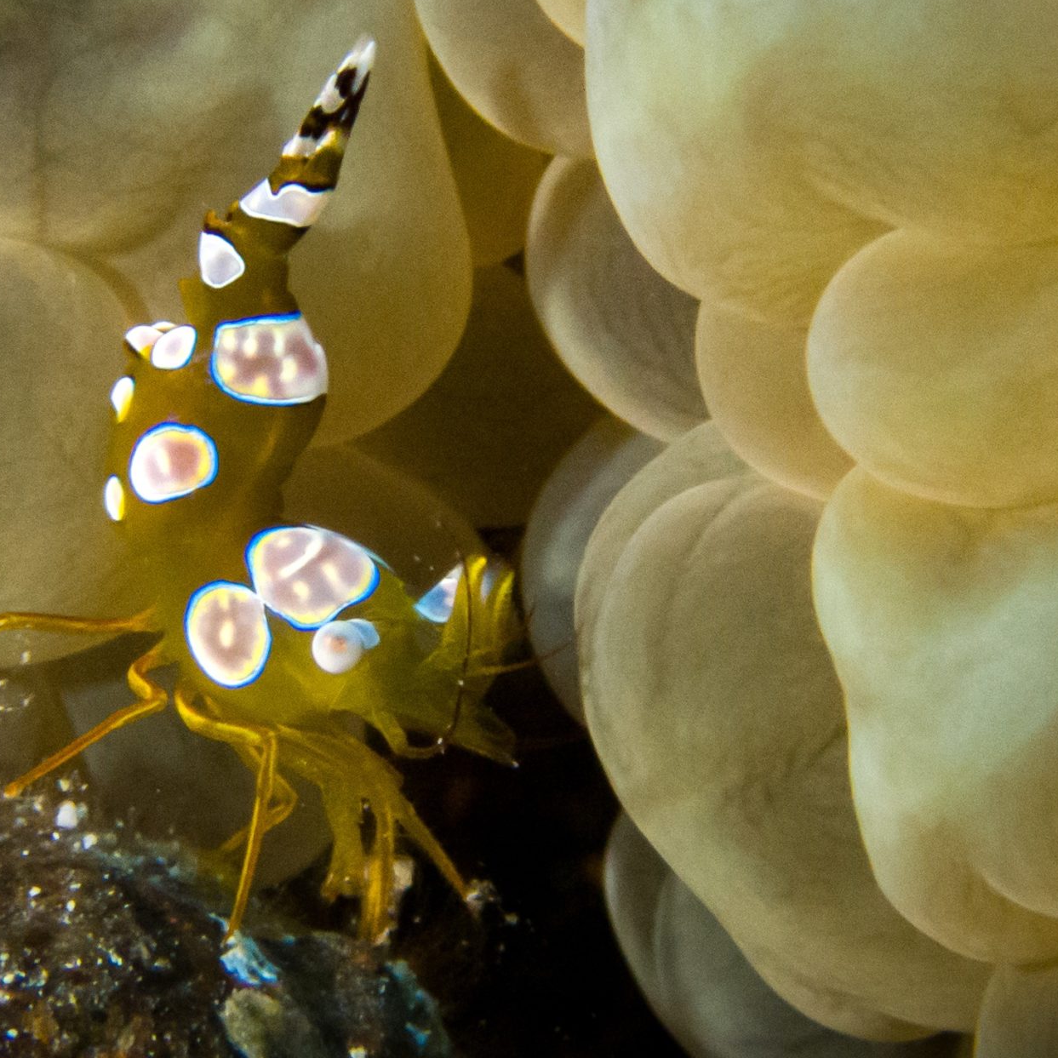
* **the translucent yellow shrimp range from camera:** 3.3 centimetres
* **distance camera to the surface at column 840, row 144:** 2.6 centimetres
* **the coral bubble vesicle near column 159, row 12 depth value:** 3.2 centimetres
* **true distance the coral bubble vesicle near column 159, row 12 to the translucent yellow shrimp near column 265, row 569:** 1.0 centimetres
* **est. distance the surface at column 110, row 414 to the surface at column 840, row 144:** 1.4 centimetres
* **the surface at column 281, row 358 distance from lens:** 3.3 centimetres
